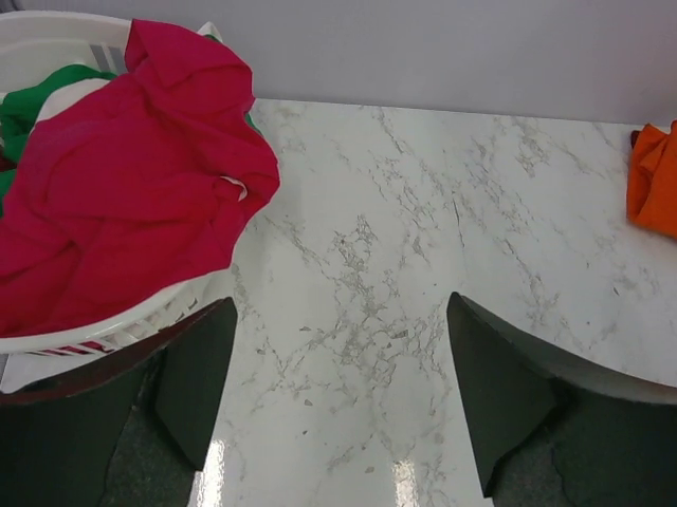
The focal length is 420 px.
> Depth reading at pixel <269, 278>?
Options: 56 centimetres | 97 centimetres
56 centimetres
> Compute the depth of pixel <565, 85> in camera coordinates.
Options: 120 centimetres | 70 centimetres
70 centimetres
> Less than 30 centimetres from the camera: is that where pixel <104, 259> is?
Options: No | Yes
No
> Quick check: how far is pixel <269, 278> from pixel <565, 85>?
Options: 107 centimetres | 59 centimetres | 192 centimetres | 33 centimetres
59 centimetres
